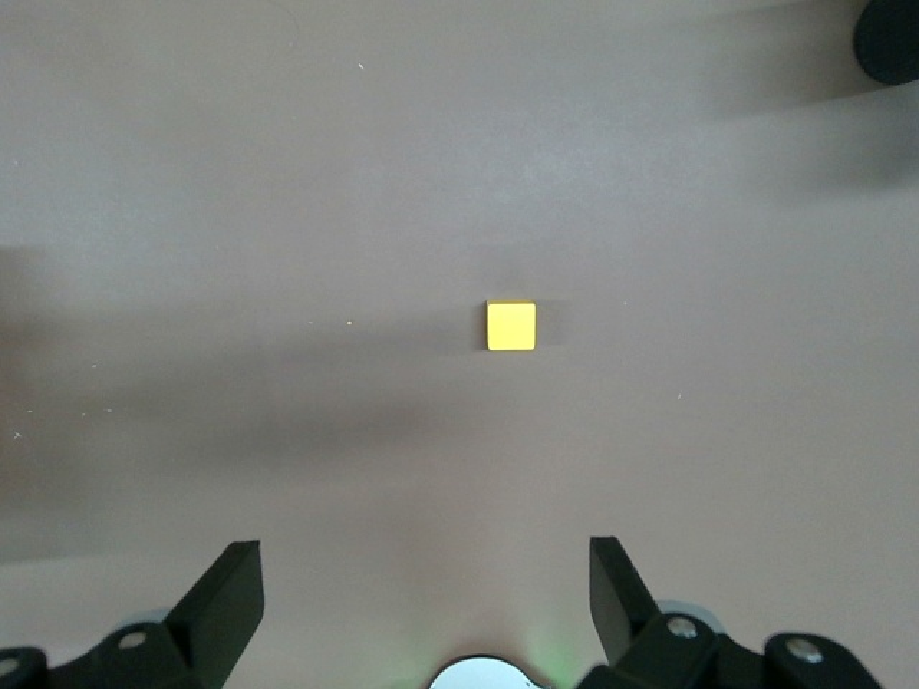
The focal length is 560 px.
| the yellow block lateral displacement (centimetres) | right 6.8 |
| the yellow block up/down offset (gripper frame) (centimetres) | up 3.3 |
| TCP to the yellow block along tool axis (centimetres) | 43.1 |
